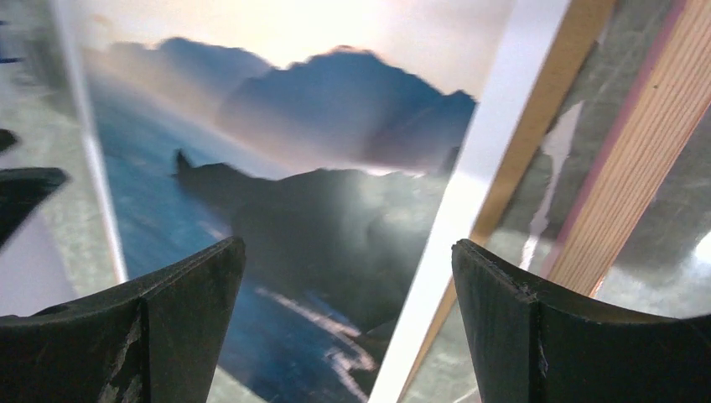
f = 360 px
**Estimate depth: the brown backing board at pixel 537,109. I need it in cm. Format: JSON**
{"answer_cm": 13}

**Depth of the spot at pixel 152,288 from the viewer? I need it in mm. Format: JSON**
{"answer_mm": 90}

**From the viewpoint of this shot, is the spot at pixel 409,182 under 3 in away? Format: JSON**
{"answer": false}

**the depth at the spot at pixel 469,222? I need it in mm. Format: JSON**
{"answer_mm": 162}

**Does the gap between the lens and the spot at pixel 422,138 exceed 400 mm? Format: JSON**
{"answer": false}

